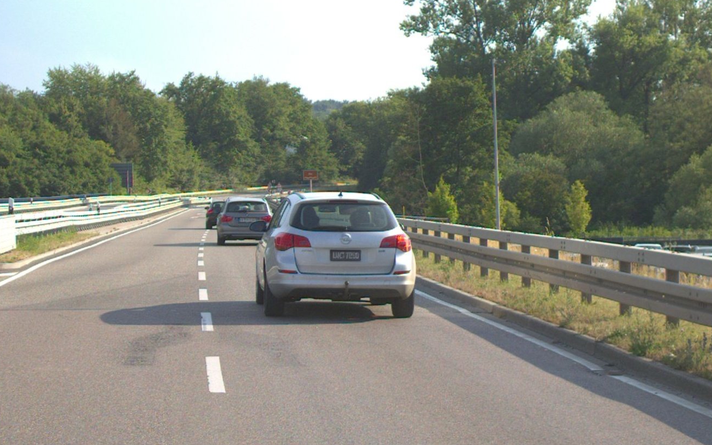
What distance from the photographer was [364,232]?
815 inches

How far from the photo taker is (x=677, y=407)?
13.6 metres

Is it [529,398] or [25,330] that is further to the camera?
[25,330]

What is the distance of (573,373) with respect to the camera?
16099mm

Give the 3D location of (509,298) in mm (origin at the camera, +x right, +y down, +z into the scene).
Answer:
(2031, 996, 24854)

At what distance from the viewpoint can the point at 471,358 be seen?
17.4 metres

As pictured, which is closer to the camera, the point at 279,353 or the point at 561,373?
the point at 561,373

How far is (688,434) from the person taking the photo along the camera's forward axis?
11923mm

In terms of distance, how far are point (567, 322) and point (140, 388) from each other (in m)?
6.99

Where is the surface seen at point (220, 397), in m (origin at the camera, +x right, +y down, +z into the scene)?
(-1.00, 1.28, 13.73)

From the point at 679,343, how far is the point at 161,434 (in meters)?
6.62

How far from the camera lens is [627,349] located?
17.1 metres

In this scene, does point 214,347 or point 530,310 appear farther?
point 530,310

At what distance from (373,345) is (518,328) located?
9.76ft

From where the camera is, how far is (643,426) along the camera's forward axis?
40.8 feet

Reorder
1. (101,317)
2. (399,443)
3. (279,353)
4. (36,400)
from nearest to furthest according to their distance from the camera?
(399,443) → (36,400) → (279,353) → (101,317)

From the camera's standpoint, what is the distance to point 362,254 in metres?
20.6

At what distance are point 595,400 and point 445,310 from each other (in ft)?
33.6

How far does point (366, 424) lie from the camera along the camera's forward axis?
1225 centimetres

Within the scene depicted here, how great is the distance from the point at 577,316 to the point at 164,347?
4.80 metres

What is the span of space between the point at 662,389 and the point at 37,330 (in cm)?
783

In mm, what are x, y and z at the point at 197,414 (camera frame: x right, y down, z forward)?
(-1096, 1317, 12872)

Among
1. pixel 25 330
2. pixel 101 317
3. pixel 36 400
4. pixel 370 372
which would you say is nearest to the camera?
pixel 36 400
